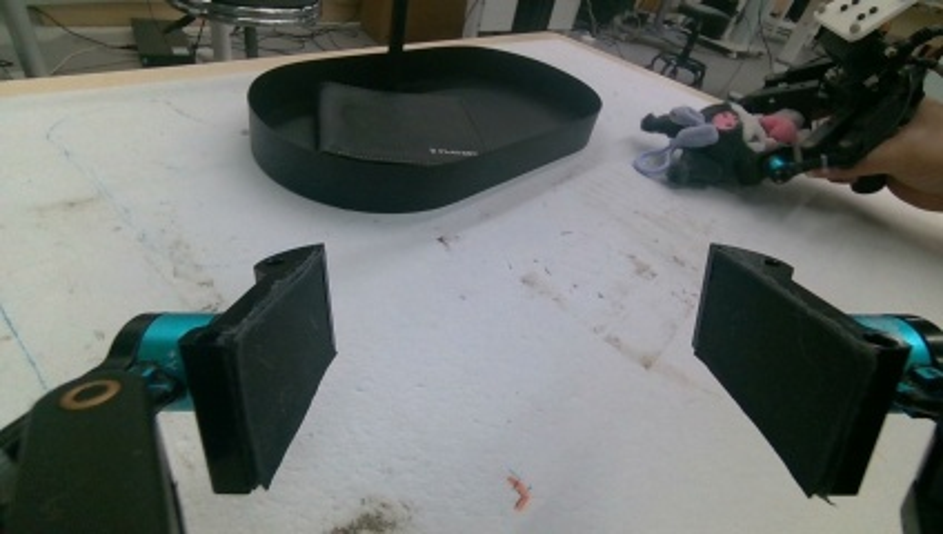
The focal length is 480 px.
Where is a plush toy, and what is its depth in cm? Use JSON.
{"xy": [721, 139], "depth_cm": 36.8}
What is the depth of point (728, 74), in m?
3.139
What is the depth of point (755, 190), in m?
0.408
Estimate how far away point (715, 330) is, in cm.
9.9
